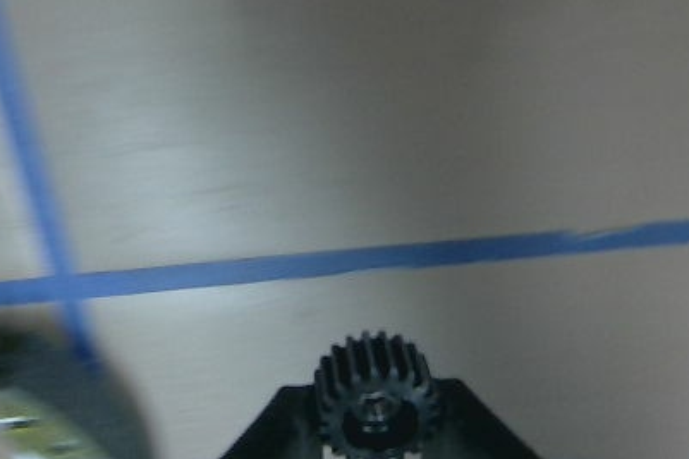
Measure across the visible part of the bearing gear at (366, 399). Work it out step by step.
True span: about 2.1 cm
Endpoints: (318, 405), (436, 391)
Span in the image = sqrt((436 - 318)^2 + (405 - 391)^2) = 119 px
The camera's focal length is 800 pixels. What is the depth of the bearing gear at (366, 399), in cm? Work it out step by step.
Depth = focal length * true span / span in the image = 800 * 2.1 / 119 = 14.1 cm
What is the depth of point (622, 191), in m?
0.272
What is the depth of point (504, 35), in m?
0.249
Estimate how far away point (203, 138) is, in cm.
25.9
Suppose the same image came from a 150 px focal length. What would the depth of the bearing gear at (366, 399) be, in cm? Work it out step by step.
Depth = focal length * true span / span in the image = 150 * 2.1 / 119 = 2.6 cm
